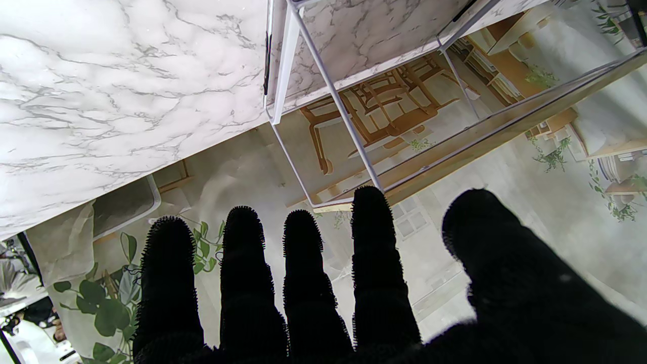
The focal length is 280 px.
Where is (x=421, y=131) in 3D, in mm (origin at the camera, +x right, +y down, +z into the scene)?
(319, -162, 843)

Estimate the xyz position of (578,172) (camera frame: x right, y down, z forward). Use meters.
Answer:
(0.840, -0.041, 0.876)

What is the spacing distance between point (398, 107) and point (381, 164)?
0.21m

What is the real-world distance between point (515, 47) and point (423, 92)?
0.49m

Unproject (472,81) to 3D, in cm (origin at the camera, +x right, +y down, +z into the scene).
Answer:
(52.6, -34.8, 92.9)

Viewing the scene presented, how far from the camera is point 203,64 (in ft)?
0.84

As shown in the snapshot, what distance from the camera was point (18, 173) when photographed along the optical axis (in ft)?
0.90

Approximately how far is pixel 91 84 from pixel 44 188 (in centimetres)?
21.8

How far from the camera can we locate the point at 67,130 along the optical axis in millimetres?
251

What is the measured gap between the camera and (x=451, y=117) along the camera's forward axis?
34.08 inches

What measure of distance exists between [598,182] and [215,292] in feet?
3.94

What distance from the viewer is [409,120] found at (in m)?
0.86

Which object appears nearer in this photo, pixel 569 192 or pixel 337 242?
pixel 337 242

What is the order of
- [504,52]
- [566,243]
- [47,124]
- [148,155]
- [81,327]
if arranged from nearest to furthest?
[47,124] < [148,155] < [81,327] < [566,243] < [504,52]

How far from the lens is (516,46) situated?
1.04 metres

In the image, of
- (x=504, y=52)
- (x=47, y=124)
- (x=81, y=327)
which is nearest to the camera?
(x=47, y=124)

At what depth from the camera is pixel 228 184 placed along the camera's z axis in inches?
27.46

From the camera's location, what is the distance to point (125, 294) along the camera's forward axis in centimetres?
61.9

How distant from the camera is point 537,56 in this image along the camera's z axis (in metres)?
1.05

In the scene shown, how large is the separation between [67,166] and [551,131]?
121.1 centimetres

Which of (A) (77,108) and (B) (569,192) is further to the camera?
(B) (569,192)

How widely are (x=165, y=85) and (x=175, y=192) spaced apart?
1.552ft

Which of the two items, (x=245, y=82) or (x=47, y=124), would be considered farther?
(x=245, y=82)
